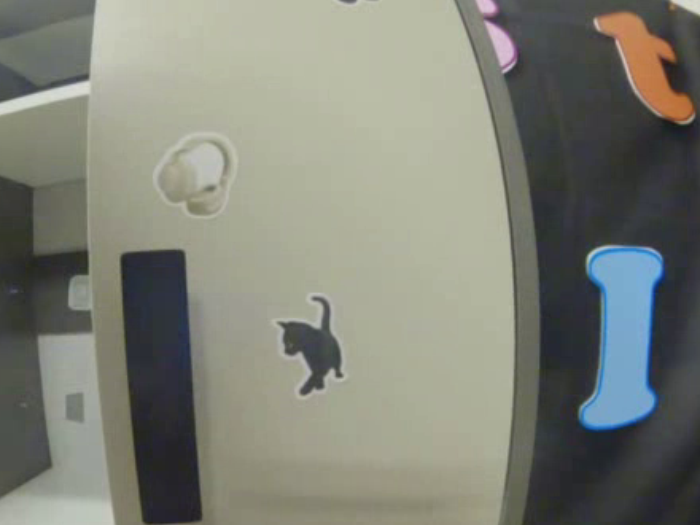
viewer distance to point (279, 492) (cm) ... 27
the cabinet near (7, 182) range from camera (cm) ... 49
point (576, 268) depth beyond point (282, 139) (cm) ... 41
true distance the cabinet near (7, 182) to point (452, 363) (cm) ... 52
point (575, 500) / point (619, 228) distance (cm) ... 47
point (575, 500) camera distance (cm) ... 67
